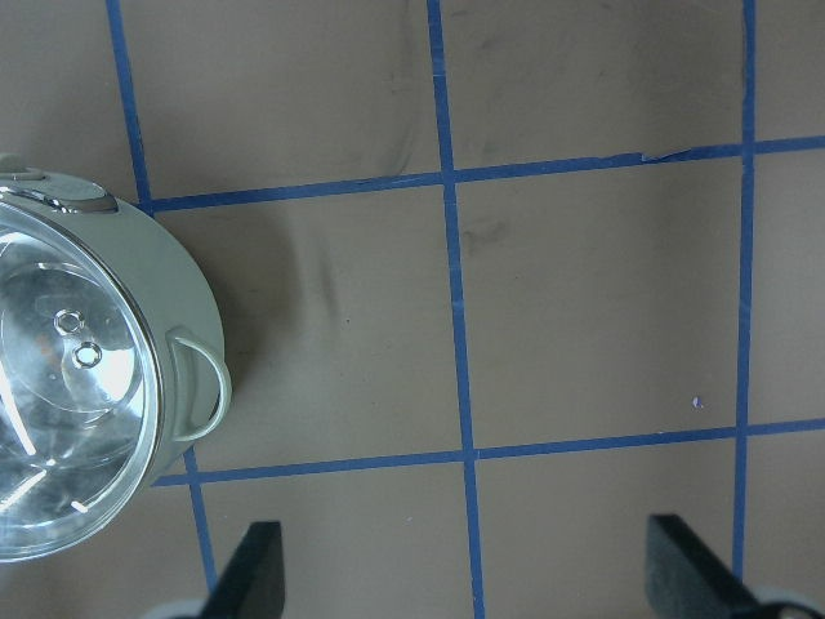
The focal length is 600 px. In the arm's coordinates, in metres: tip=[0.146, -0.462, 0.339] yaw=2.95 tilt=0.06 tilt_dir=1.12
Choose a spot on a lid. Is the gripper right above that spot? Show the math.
Lid: at (79, 374)
Spot straight below the gripper: (437, 316)
Gap right in the image ~ -0.271 m
Gap up in the image ~ -0.030 m
Image right, in the arm's axes = (cos(yaw), sin(yaw)) = (cos(2.95), sin(2.95)) = (-0.982, 0.190)
Image up, in the arm's axes = (-sin(yaw), cos(yaw)) = (-0.190, -0.982)
Move = gap right * image right + gap up * image up = -0.271 * (-0.982, 0.190) + (-0.030) * (-0.190, -0.982) = (0.272, -0.022) m
Target = tip + move = (0.146, -0.462) + (0.272, -0.022) = (0.418, -0.484) m
Length of the move = sqrt(0.272**2 + (-0.022)**2) = 0.273 m
Lined up (within 0.02 m)? 0.273 >= 0.02, so no
